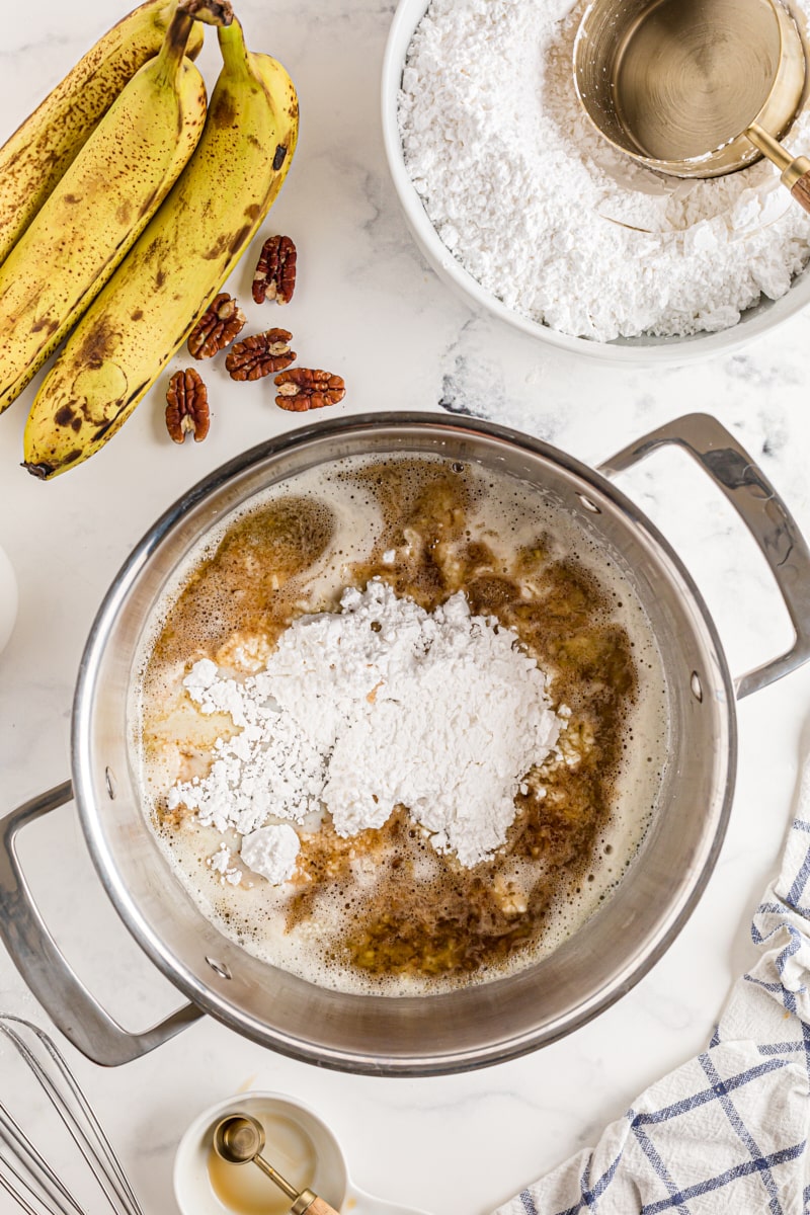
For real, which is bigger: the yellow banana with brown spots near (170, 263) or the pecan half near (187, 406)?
The yellow banana with brown spots
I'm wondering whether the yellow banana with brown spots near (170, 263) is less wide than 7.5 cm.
Yes
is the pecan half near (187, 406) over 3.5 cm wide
No
